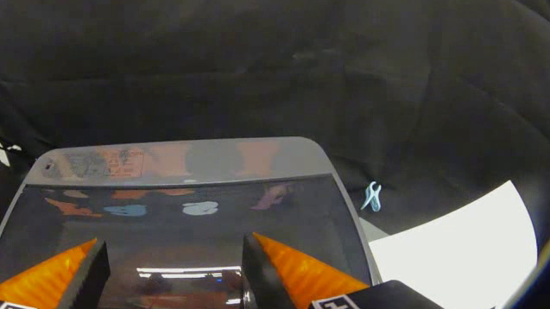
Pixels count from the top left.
[INFO] sensor-to-spot at pixel (33,35) distance: 46.4 centimetres
[INFO] nearer the camera, the spot at pixel (326,133) or the spot at pixel (269,3): The spot at pixel (269,3)
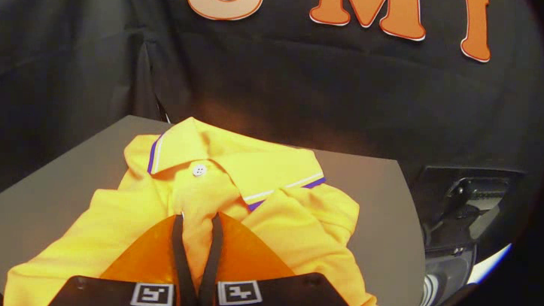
[INFO] sensor-to-spot at pixel (311,134) distance: 82.3 centimetres
[INFO] nearer the camera, the small white button at (199,171) or the spot at pixel (302,38): The small white button at (199,171)
